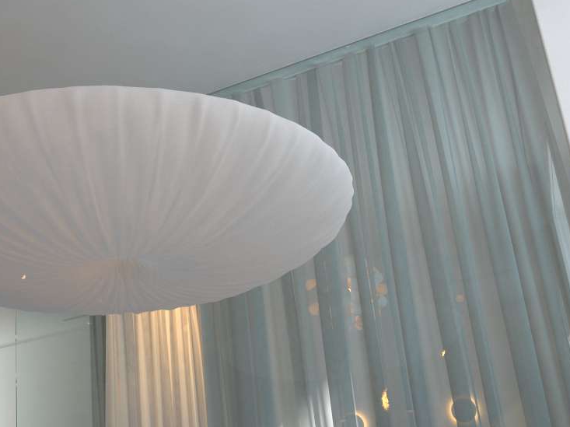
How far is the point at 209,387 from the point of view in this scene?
311 centimetres

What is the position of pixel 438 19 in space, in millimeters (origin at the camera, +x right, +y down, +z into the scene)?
(693, -871, 3279)

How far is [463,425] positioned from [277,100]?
177 cm

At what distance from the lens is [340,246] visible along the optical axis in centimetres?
310

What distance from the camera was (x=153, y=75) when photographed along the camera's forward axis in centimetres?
345

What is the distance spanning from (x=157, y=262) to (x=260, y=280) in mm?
431

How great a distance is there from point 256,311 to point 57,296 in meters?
1.17

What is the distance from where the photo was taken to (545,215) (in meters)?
2.81

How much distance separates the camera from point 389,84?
3.27 m

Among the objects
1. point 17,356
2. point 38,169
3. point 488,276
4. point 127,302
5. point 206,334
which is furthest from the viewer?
point 17,356

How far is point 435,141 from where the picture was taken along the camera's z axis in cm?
309

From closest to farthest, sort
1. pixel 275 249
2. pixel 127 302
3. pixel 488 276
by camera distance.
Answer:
pixel 275 249 → pixel 127 302 → pixel 488 276

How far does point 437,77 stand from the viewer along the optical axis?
3.19 m

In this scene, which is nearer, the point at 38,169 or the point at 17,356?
the point at 38,169

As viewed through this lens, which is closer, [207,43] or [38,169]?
[38,169]

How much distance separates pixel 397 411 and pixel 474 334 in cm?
44

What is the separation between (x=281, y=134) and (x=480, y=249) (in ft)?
4.84

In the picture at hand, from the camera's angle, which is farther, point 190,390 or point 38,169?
point 190,390

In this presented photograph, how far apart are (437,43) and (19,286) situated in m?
2.15

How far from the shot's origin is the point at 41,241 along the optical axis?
175cm

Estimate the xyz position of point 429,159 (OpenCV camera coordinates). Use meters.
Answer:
(0.63, -0.23, 3.07)

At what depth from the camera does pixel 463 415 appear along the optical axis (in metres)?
2.67

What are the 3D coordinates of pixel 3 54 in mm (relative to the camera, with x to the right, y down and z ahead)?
(-1270, -712, 3155)
